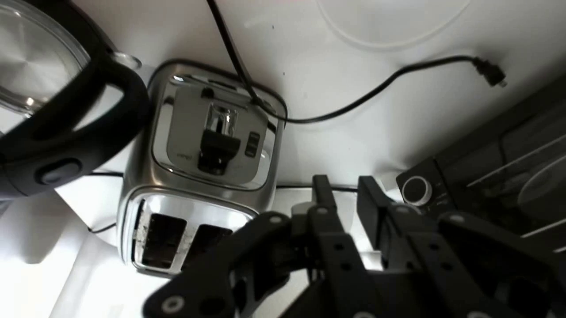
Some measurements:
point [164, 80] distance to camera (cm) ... 37.0
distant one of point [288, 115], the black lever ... point [288, 115]
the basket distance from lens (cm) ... basket not visible
